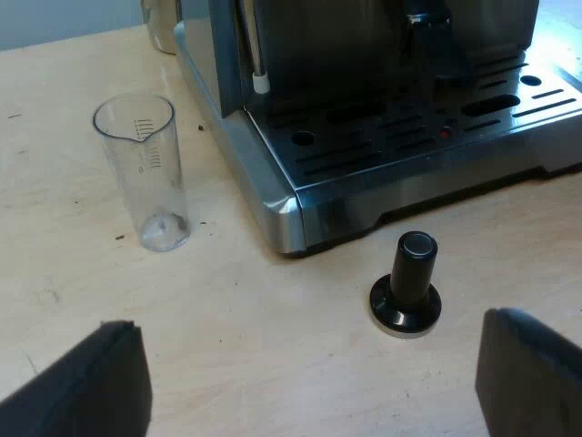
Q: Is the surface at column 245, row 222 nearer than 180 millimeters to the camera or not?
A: no
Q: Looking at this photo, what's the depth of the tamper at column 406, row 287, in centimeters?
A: From the viewpoint of this photo, the tamper at column 406, row 287 is 35.6 centimeters away.
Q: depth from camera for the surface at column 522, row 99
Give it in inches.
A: From where the picture was taken, the surface at column 522, row 99 is about 18.6 inches away.
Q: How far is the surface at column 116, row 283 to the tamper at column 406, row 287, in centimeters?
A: As the crow flies, the surface at column 116, row 283 to the tamper at column 406, row 287 is 20.9 centimeters.
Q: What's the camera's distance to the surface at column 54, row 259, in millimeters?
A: The surface at column 54, row 259 lies at roughly 421 millimeters from the camera.
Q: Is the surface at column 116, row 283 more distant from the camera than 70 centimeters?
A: no
